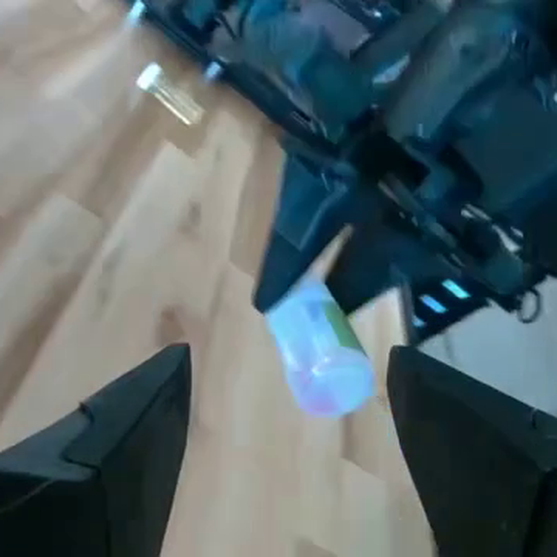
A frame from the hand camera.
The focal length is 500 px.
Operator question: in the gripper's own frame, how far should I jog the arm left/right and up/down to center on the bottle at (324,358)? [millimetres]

right 18; down 44

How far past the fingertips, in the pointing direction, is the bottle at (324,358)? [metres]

0.087

